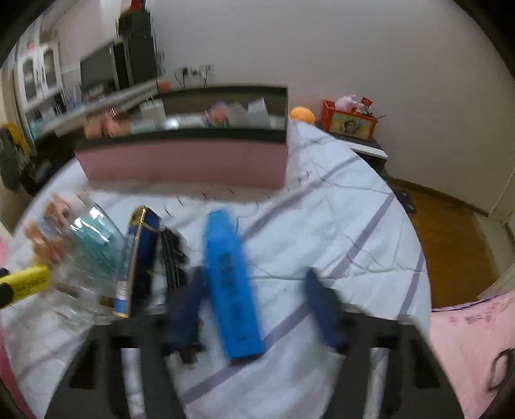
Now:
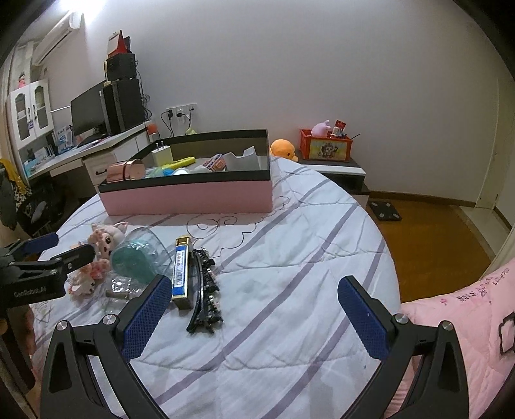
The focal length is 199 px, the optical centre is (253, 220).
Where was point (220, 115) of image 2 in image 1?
[238, 77]
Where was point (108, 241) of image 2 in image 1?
[66, 214]
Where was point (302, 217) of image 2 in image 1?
[324, 202]
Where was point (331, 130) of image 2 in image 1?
[356, 106]
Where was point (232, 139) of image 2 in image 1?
[244, 94]
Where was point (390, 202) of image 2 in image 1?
[406, 192]
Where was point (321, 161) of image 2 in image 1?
[342, 137]
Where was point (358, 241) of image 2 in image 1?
[395, 251]
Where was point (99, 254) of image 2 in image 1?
[56, 231]
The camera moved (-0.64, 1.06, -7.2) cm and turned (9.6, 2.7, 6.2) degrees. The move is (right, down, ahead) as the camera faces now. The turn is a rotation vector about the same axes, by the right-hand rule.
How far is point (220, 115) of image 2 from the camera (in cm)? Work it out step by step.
Same point in image 1: (238, 77)
Lens distortion: too large to triangulate
Estimated depth ≈ 123.3 cm
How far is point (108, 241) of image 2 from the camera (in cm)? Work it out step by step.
Same point in image 1: (66, 214)
Lens distortion: too large to triangulate
Estimated depth ≈ 17.8 cm
